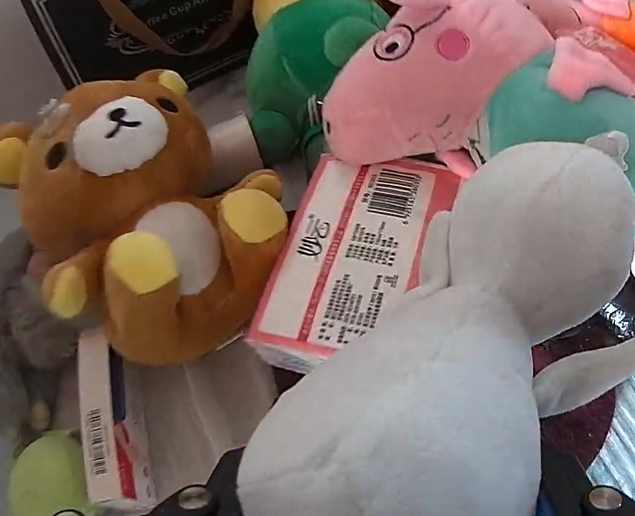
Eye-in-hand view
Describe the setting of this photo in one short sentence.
It is a cluttered pile of plush toys and boxes seen close up.
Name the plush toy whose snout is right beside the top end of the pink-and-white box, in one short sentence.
The pink pig plush with glasses has its snout beside the top end of the box.
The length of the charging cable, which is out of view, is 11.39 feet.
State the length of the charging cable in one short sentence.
The charging cable is 11.39 feet long.
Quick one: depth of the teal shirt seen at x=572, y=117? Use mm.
166 mm.
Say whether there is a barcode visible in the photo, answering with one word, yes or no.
Yes
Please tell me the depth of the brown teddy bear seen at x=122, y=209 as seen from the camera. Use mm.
215 mm.
